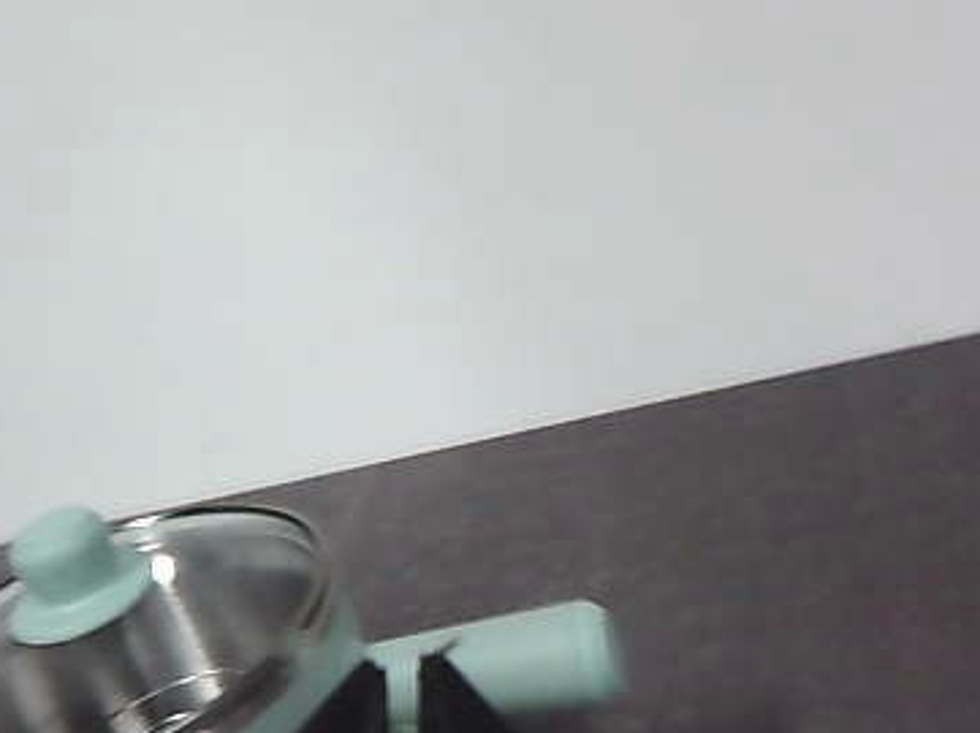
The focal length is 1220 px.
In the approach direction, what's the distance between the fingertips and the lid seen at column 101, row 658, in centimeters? The lid seen at column 101, row 658 is 22.8 centimeters ahead.
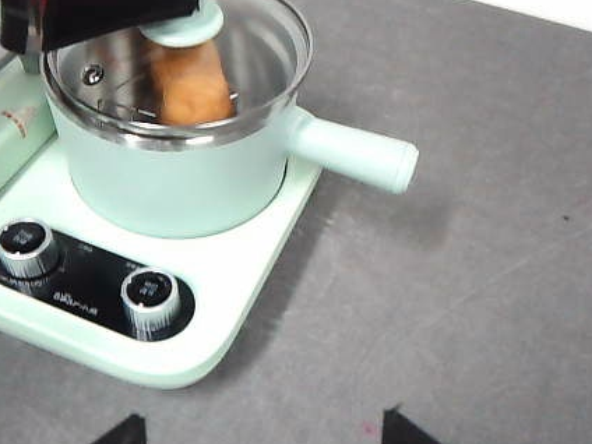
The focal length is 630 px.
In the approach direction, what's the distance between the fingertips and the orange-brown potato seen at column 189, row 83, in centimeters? The orange-brown potato seen at column 189, row 83 is 29.0 centimeters ahead.
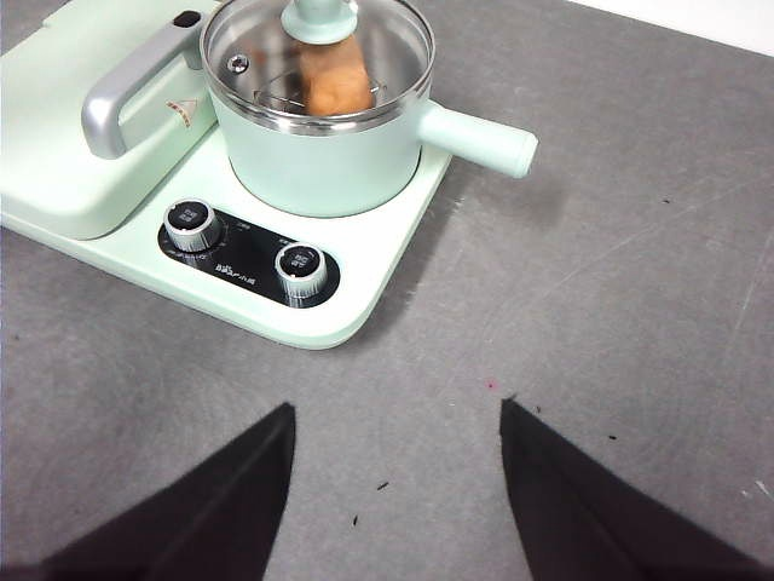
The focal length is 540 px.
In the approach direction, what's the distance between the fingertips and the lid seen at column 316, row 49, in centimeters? The lid seen at column 316, row 49 is 28.6 centimeters ahead.
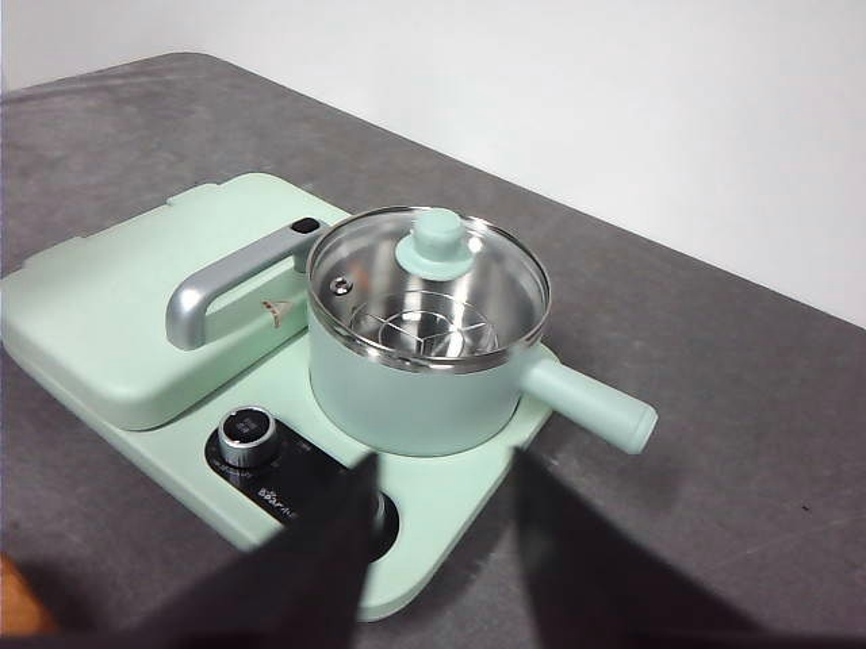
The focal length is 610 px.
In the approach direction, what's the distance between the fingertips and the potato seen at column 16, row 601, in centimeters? The potato seen at column 16, row 601 is 12.8 centimeters ahead.
